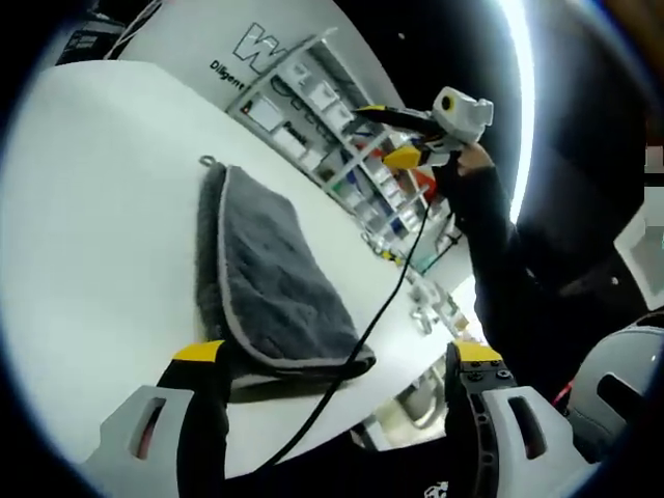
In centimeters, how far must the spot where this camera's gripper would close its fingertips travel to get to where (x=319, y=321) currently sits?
8.6

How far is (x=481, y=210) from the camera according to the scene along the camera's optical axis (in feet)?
1.065

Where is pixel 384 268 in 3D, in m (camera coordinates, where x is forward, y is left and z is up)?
(1.079, -0.241, -0.100)

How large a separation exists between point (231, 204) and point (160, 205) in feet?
0.292

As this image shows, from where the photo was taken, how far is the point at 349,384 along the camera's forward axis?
0.699 ft

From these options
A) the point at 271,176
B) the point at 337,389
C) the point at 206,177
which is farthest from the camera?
the point at 271,176

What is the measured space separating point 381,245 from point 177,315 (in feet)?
3.980

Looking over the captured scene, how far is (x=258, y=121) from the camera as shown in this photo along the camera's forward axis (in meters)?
2.016

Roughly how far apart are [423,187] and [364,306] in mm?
3720

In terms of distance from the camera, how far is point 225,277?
0.151m

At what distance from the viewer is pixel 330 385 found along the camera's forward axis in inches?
7.42

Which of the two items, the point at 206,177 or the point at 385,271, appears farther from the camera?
the point at 385,271

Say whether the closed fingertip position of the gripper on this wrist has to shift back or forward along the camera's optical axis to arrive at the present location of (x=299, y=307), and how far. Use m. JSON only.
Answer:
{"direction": "forward", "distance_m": 0.069}

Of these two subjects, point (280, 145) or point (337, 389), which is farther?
point (280, 145)

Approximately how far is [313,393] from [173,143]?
1.317 ft

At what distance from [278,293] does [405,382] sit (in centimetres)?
28.4

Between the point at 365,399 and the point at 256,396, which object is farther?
the point at 365,399

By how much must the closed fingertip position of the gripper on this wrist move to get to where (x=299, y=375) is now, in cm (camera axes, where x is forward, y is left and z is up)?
(1.5, 2.4, -4.1)

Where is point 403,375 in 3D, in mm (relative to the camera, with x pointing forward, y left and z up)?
(333, -120, -227)

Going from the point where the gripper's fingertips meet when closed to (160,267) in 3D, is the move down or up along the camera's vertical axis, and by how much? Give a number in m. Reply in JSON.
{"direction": "up", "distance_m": 0.036}

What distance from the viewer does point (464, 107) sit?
0.218 metres

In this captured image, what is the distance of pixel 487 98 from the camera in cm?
165.3

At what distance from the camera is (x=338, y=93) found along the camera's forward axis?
241.2cm

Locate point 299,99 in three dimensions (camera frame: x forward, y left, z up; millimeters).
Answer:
(2300, 466, 1891)

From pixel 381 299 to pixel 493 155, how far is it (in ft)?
10.580

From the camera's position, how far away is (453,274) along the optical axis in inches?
212.33

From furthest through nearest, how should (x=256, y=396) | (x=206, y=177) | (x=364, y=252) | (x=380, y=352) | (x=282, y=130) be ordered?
(x=282, y=130), (x=364, y=252), (x=380, y=352), (x=206, y=177), (x=256, y=396)
